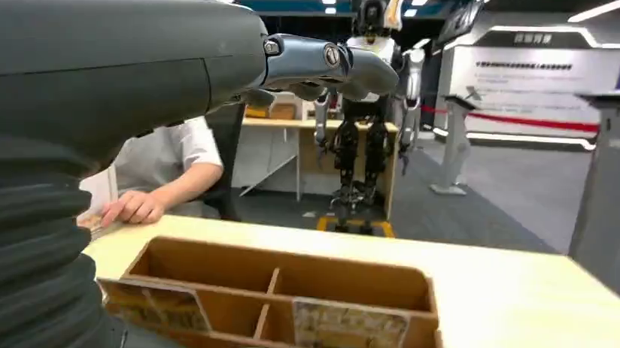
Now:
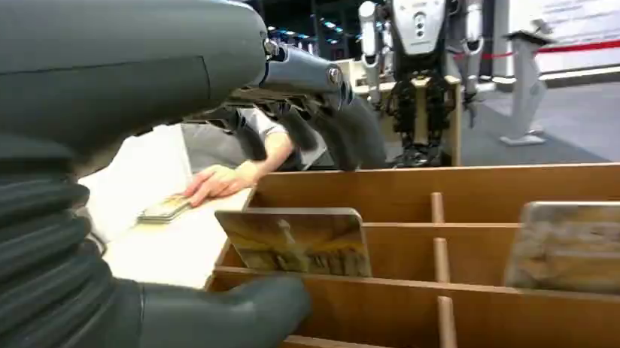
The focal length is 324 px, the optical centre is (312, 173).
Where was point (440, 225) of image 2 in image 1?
[267, 296]
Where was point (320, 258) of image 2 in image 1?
[173, 315]
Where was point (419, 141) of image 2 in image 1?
[358, 179]
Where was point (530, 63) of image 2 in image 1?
[460, 124]
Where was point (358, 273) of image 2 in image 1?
[201, 327]
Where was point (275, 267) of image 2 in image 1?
[144, 317]
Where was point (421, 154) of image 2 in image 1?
[358, 191]
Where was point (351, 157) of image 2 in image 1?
moved
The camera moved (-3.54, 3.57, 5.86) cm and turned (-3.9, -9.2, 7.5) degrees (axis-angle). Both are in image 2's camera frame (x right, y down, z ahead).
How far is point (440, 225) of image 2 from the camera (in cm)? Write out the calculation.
In image 1: (267, 296)
Lens distortion: small
Corrected for the turn = (267, 296) rotated by (3.9, 9.2, -7.5) degrees = (334, 272)
Disparity in x = 334 - 440 = -106 px
Pixels from centre = 334 - 312 = 22 px
Depth = (focal length * move right - pixels from centre * move ahead) / disparity = (324 * (-3.54) - 22 * 5.86) / (-106) = (-1146.96 - 128.92) / (-106) = -1275.88 / (-106) = 12.0 cm
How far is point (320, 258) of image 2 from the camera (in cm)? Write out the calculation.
In image 1: (173, 315)
Lens distortion: small
Corrected for the turn = (173, 315) rotated by (3.9, 9.2, -7.5) degrees = (250, 296)
Disparity in x = 250 - 320 = -70 px
Pixels from centre = 250 - 312 = -62 px
Depth = (focal length * move right - pixels from centre * move ahead) / disparity = (324 * (-3.54) - (-62) * 5.86) / (-70) = (-1146.96 - (-363.32)) / (-70) = -783.64 / (-70) = 11.2 cm
